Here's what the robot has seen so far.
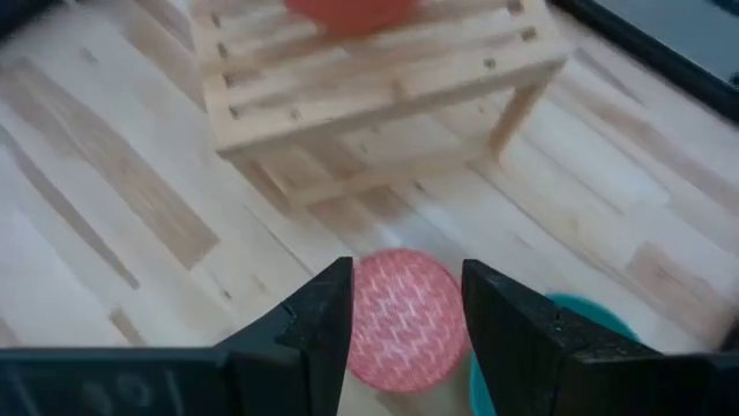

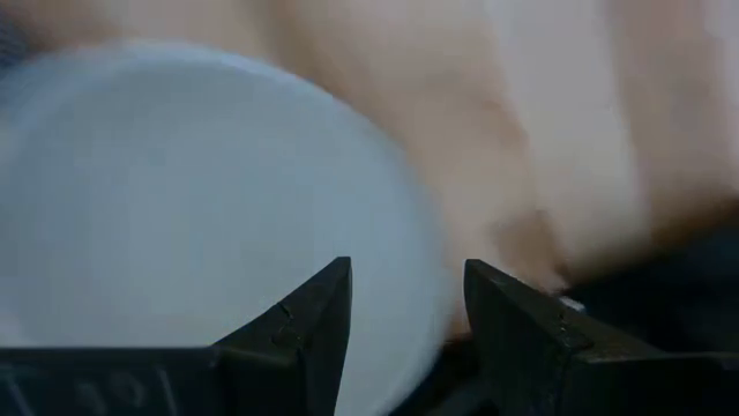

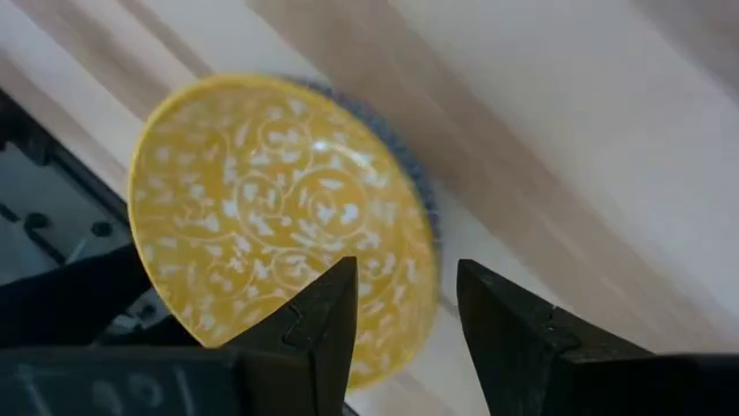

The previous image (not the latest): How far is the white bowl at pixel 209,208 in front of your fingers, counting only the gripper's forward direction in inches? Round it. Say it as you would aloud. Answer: three inches
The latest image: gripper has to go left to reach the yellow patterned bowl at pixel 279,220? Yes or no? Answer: yes
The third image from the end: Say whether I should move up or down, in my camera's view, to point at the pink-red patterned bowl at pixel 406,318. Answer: down
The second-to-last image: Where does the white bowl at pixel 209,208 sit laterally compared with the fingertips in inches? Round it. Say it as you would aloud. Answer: left: four inches
